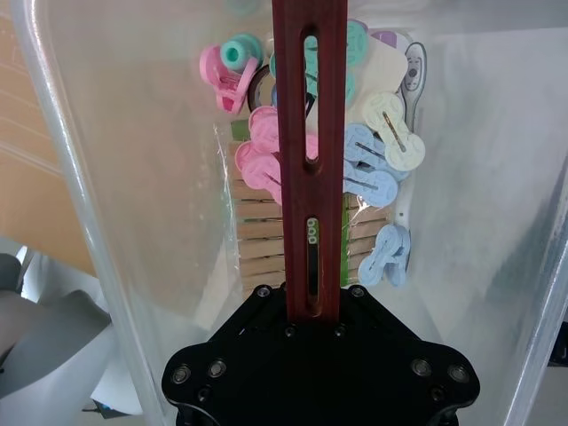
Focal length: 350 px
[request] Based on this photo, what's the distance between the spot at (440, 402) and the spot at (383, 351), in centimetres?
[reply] 2.1 cm
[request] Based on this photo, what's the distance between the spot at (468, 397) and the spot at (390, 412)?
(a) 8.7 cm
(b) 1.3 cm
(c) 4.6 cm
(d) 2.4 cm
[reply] (d)
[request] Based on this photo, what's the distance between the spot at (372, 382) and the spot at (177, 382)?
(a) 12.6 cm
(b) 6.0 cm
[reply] (b)
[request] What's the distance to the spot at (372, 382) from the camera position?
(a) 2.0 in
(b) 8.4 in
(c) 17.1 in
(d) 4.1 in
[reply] (d)
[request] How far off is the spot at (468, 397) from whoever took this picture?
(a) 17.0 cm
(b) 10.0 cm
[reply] (b)
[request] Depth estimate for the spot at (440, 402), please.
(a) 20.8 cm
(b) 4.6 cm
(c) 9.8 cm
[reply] (c)
